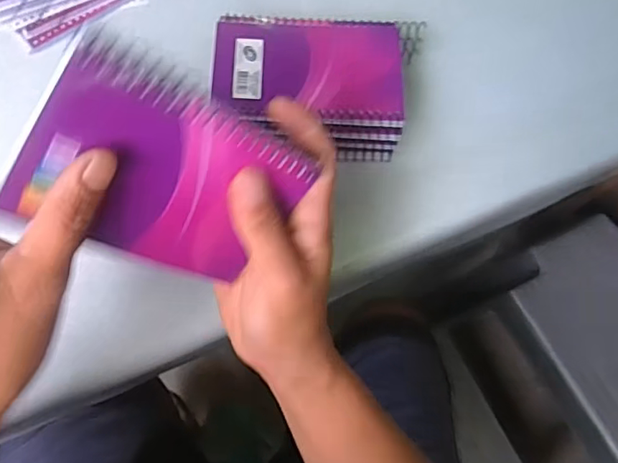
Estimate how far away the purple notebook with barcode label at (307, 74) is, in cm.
37.7
